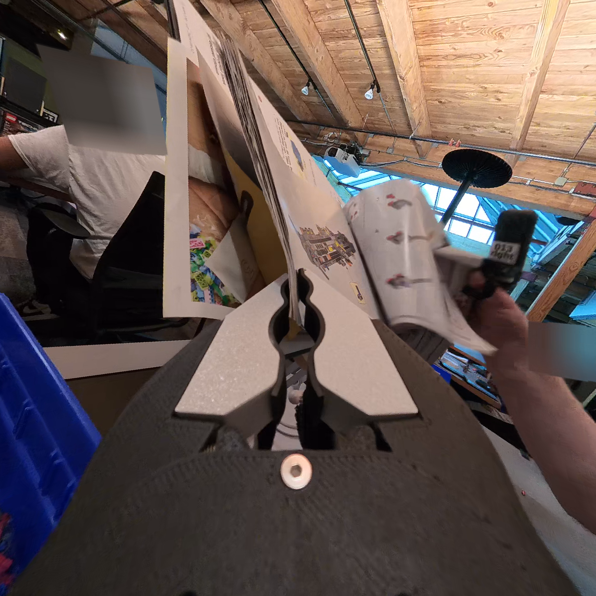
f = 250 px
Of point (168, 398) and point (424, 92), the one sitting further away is point (424, 92).
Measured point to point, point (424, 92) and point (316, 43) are 60.9 inches apart.
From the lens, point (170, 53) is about 6.5 inches away.
